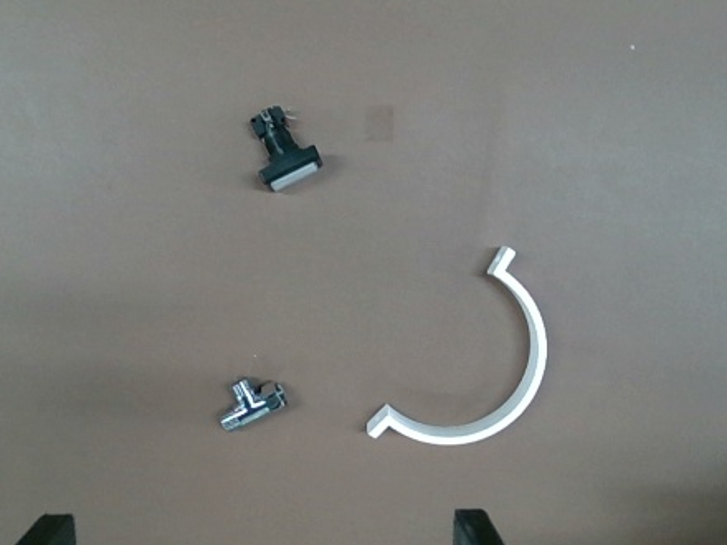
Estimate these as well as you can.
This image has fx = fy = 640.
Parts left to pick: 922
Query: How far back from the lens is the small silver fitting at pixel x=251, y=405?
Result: 53.0 cm
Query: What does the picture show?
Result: A brownish-grey surface holds a white curved bracket-like piece, a small shiny metal fitting and a black part with a light grey end, with two dark gripper tips at the bottom edge.
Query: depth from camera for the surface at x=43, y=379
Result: 53.9 cm
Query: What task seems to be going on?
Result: Possibly picking up small parts
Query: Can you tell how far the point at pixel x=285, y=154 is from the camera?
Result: 51.0 cm
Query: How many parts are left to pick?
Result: There are 922 parts left to pick.
